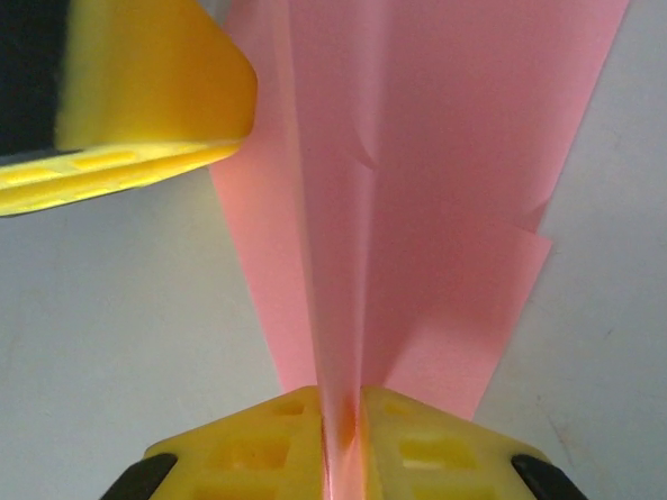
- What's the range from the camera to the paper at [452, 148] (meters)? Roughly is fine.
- Approximately 0.09 meters.
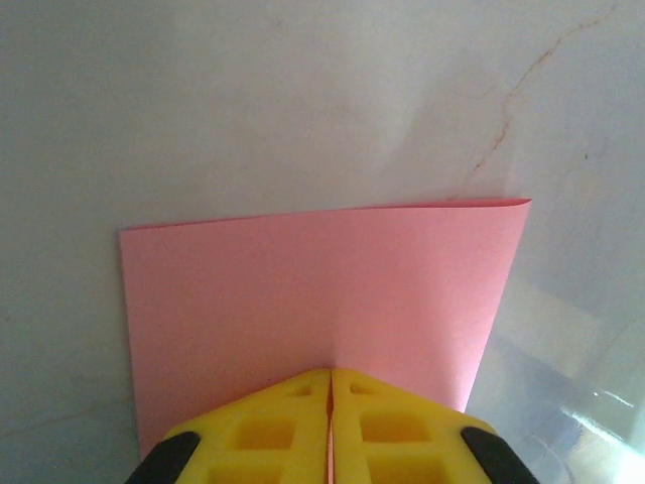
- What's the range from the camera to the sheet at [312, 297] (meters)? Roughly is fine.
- Approximately 0.08 meters.
